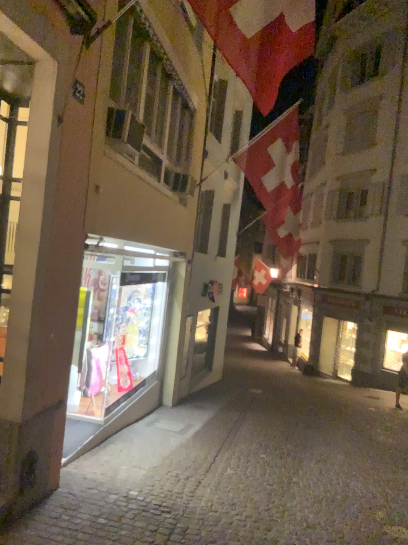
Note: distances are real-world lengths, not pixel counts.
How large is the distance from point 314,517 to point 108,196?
3.67 m

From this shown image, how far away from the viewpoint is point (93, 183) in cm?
448

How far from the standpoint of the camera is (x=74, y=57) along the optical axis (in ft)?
12.0

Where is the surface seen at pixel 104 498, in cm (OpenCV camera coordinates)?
(-88, 204, 403)

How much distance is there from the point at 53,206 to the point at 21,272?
0.57 metres

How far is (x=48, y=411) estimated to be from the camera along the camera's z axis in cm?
388

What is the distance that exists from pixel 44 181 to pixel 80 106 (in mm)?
807

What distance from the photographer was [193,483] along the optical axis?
4652 mm

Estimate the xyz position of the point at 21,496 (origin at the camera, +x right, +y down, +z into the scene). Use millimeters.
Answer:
(-1449, 1824, 3631)

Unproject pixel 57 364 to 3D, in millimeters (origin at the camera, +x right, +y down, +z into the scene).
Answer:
(-1251, 834, 3910)

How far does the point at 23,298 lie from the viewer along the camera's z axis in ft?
11.7

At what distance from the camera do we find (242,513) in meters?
4.11

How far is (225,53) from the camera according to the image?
364 centimetres

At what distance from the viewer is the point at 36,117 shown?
11.7 ft

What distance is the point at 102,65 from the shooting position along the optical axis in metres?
4.19
